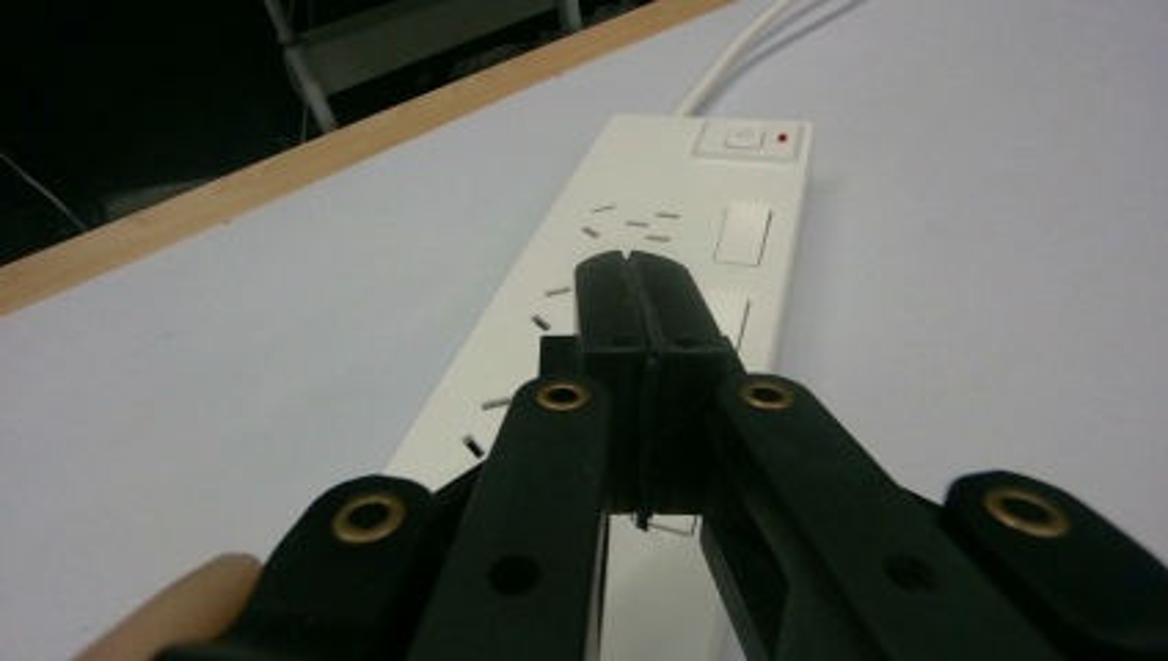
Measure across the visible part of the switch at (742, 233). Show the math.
True size ≈ 1.4 cm
Endpoints: (722, 228), (764, 239)
Size in the image = √((764 - 722)² + (239 - 228)²) = 43 px
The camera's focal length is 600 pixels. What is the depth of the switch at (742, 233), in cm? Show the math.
Distance from the camera = focal length × true size / size in the image = 600 × 1.4 / 43 = 19.5 cm
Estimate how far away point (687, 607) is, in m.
0.12
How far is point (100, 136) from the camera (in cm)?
154.0
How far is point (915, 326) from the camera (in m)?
0.19
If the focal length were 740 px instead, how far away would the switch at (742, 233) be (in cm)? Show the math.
Distance from the camera = focal length × true size / size in the image = 740 × 1.4 / 43 = 24.1 cm
